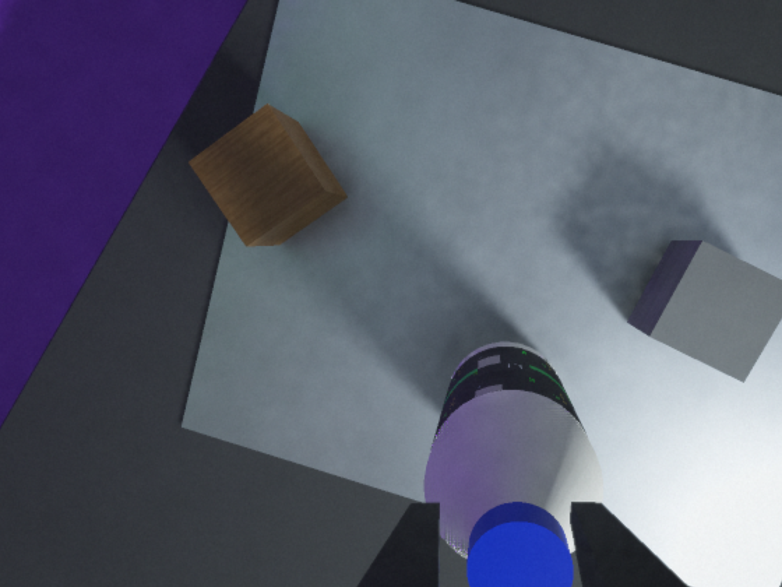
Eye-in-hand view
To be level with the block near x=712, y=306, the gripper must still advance 19cm.
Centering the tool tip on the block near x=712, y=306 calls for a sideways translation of 12cm to the right.
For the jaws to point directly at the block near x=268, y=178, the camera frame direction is up.
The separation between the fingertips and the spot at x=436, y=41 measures 30cm.
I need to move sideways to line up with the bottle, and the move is 1cm to the right.
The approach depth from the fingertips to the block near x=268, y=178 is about 23cm.
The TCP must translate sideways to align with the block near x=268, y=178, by 10cm to the left.
